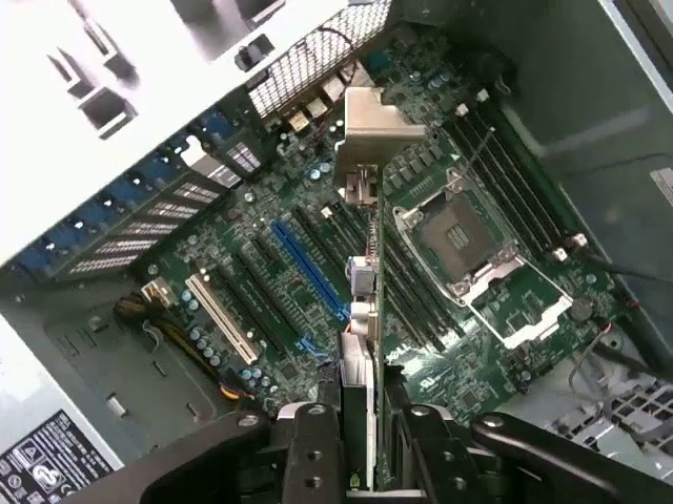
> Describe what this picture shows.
A black gripper is holding a circuit card with a metal bracket over the green motherboard inside an open computer case.
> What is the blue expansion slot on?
The green motherboard.
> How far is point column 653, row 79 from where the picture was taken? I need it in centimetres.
19.9
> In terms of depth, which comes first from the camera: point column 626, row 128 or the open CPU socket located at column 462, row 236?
point column 626, row 128
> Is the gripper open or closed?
It is closed on a circuit card.
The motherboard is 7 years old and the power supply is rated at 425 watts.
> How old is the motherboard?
7 years old
